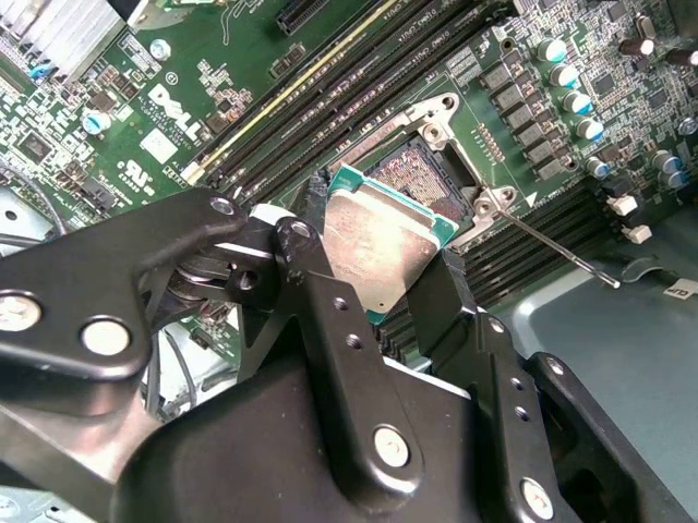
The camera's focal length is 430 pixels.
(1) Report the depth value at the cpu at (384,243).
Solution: The depth is 0.142 meters.
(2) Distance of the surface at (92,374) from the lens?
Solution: The camera is 0.056 meters from the surface at (92,374).
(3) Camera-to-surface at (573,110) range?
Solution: Close to 0.185 meters.
